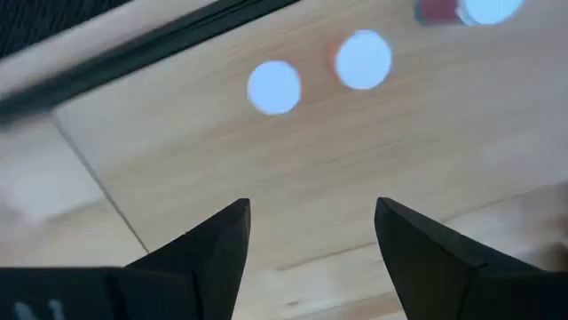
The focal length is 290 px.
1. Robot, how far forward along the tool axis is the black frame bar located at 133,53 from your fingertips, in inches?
Around 4.7 in
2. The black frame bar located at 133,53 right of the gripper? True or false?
False
